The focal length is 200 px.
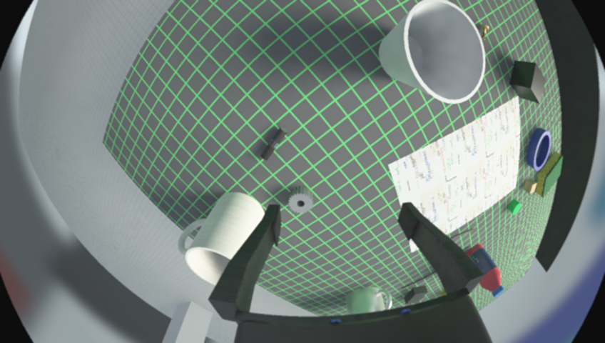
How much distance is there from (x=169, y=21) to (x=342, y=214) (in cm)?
36.7

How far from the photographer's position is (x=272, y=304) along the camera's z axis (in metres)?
1.68

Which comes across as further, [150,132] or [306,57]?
[150,132]

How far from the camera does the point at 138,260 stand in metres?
1.58

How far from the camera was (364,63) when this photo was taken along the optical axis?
19.2 cm

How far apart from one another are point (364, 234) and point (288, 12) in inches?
12.97

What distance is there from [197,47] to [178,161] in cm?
16.1

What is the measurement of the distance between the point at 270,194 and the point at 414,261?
32.5cm

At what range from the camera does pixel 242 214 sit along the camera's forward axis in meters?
0.24

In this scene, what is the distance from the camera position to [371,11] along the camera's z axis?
163 mm

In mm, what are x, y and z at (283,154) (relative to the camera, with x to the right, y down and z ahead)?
(-23, -21, 245)

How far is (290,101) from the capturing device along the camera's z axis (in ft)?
0.71

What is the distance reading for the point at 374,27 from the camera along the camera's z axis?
172 millimetres

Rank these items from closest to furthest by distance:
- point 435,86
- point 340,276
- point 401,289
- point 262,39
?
1. point 435,86
2. point 262,39
3. point 340,276
4. point 401,289

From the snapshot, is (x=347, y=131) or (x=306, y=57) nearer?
(x=306, y=57)

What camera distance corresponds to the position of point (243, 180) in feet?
0.86

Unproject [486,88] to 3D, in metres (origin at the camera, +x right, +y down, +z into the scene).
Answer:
(0.272, -0.123, 0.184)

